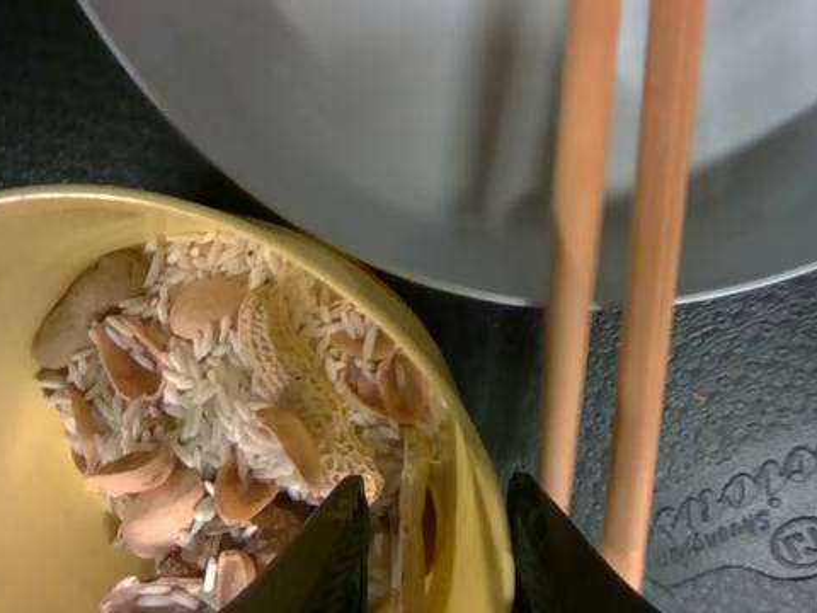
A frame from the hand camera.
[request] How far from the tips of my gripper is the yellow bowl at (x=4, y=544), in cm?
[reply] 9.5 cm.
